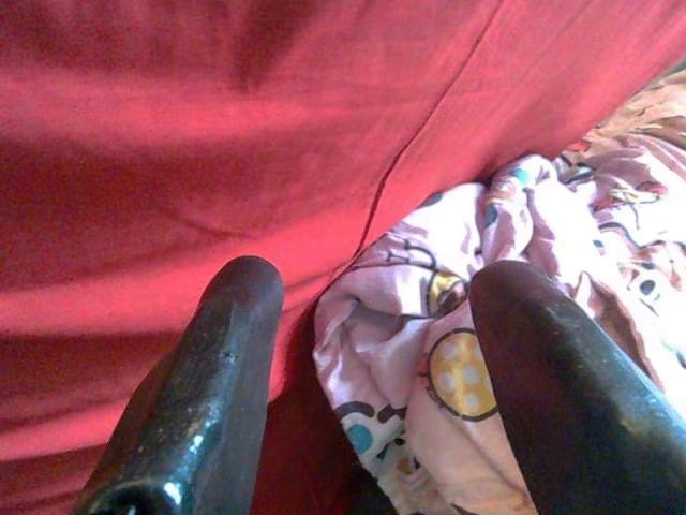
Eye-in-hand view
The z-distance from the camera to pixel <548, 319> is 2.8 in.
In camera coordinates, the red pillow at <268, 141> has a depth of 5.3 in.
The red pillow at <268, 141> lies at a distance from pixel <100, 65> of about 2.2 in.
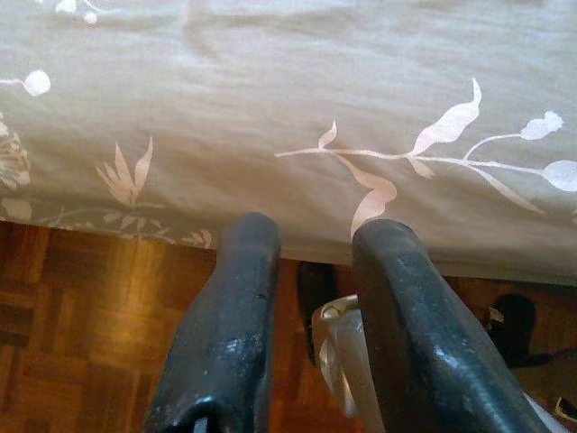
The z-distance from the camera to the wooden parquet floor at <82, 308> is 28.7 in.
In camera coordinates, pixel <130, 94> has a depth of 10.2 in.
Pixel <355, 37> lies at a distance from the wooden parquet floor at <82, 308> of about 29.0 in.
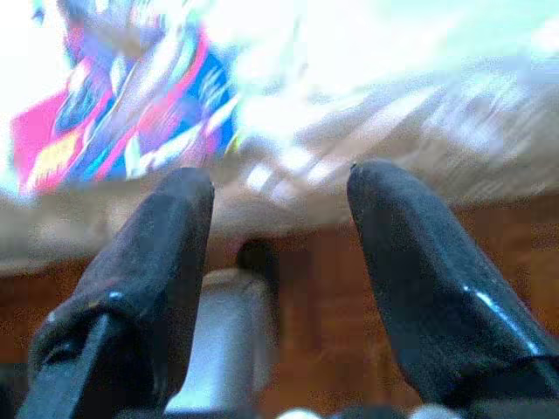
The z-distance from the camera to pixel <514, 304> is 2.2 in.
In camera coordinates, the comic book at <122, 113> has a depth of 9.3 in.
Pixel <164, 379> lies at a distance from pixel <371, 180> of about 2.5 in.
